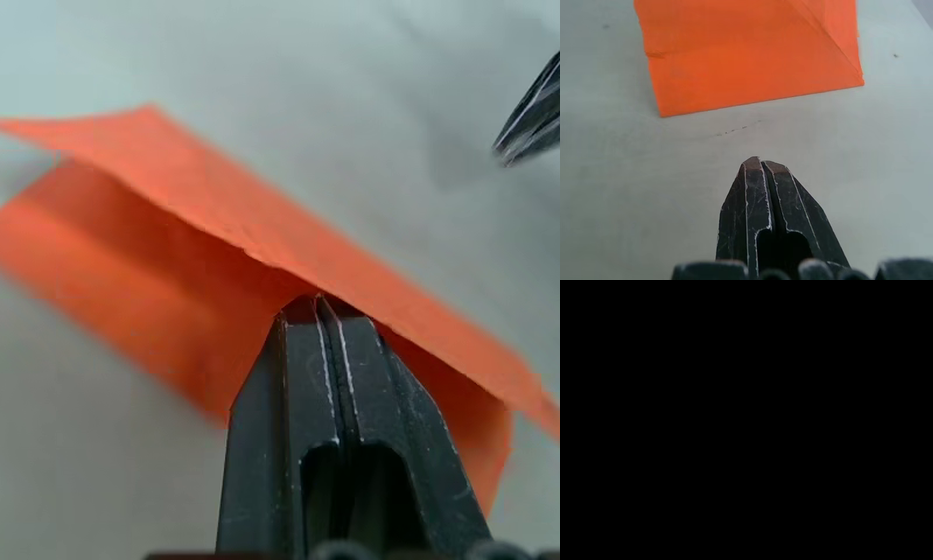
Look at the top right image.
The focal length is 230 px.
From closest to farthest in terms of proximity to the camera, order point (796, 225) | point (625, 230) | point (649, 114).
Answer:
1. point (796, 225)
2. point (625, 230)
3. point (649, 114)

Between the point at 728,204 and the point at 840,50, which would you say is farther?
the point at 840,50

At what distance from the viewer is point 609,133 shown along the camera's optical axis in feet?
0.382

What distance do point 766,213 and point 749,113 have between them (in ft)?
0.297

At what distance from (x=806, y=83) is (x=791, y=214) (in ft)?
0.384

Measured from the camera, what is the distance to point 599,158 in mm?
110

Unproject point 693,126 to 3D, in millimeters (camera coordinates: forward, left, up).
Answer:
(129, 30, 7)

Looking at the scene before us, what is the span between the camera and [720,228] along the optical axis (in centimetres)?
6.2

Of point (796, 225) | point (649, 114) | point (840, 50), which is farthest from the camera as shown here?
point (840, 50)

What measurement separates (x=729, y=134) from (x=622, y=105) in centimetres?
6.1

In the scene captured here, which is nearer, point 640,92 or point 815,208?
point 815,208

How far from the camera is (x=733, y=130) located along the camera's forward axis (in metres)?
0.136

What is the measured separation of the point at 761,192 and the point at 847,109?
0.390ft

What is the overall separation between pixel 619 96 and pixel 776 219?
110mm

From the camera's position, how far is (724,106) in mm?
143

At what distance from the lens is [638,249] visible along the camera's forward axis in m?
0.094

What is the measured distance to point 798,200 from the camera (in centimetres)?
6.7

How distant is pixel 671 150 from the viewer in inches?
4.71

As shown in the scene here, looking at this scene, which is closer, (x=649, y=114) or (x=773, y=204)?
(x=773, y=204)

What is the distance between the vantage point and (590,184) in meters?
0.104

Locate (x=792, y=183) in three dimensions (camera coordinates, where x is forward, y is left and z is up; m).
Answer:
(0.073, -0.015, -0.014)

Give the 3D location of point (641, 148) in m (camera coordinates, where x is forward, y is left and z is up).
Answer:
(0.117, 0.054, -0.005)
